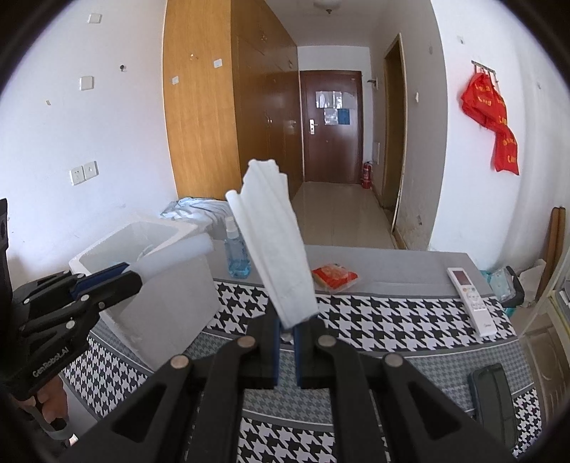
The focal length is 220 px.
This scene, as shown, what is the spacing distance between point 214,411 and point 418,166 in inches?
69.90

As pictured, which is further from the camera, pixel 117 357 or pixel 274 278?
pixel 117 357

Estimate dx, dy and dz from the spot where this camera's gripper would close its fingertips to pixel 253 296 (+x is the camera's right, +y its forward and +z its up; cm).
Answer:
(-6.0, 26.0, -6.3)

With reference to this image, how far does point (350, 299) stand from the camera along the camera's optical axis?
363 millimetres

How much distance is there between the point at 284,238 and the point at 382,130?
2964 millimetres

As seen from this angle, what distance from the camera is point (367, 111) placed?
2.917 meters

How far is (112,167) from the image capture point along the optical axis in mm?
921

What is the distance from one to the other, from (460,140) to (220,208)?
155.1 centimetres

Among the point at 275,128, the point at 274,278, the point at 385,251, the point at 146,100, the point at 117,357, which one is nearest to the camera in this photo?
the point at 274,278

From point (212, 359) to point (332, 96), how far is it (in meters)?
3.828

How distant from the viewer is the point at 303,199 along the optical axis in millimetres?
2997

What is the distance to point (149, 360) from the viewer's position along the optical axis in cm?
21.7

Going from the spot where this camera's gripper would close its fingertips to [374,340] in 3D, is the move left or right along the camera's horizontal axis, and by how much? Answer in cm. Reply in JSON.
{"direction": "right", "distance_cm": 13.2}

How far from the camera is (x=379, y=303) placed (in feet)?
1.141

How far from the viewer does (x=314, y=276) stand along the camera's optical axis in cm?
41.2

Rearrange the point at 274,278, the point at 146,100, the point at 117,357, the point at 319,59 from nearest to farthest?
the point at 274,278, the point at 117,357, the point at 146,100, the point at 319,59

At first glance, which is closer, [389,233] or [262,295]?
[262,295]

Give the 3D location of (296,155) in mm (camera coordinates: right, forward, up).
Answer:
(170, 3101, 1313)

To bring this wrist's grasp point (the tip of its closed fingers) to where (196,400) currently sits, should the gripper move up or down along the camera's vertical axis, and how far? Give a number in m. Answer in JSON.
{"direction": "down", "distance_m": 0.023}

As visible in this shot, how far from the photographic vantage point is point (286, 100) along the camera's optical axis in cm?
230.8

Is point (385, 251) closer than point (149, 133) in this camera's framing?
Yes

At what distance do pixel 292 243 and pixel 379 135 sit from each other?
314.9cm

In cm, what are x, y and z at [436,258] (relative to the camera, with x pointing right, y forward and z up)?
(37.0, 44.3, -3.9)

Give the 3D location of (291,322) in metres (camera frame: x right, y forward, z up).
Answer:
(0.003, 0.096, -0.037)

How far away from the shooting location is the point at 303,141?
11.282ft

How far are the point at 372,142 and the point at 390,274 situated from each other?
3450 mm

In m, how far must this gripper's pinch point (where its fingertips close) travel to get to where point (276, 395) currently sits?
0.182
